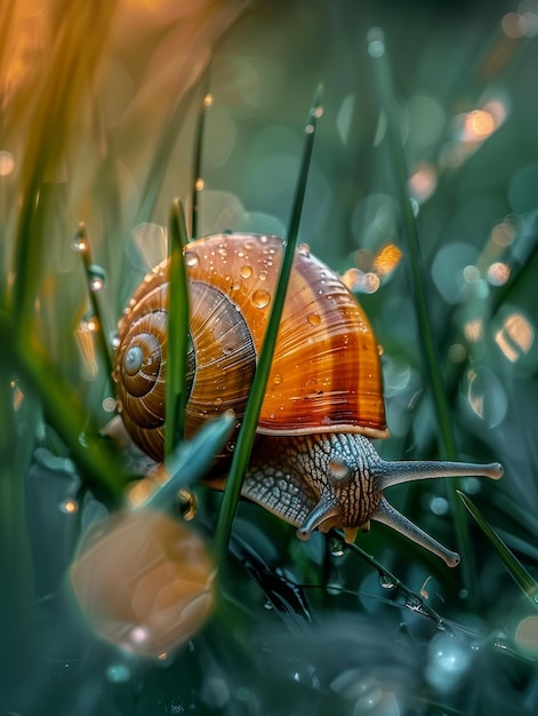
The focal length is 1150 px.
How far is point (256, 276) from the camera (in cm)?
12.3
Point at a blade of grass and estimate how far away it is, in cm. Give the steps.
Pixel: (418, 293)
Edges: (377, 28), (473, 590)
Size in the image = √((473 − 377)² + (590 − 28)²) = 570 px
Real size ≈ 6.0 cm
Depth = focal length × real size / size in the image = 1150 × 6.0 / 570 = 12.1 cm
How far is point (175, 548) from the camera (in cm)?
10.5
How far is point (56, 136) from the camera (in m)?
0.119
